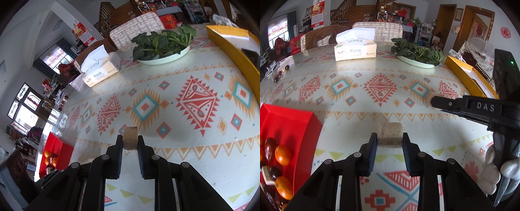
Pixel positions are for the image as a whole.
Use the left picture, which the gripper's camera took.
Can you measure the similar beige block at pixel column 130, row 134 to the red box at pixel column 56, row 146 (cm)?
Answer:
37.2 cm
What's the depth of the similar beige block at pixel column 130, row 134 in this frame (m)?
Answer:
0.113 m
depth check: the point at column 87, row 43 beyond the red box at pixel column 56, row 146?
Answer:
Yes
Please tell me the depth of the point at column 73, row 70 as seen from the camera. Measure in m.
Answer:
3.130 m
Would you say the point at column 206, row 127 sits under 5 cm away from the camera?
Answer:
No
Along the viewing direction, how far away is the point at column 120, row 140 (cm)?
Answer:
10.6 cm
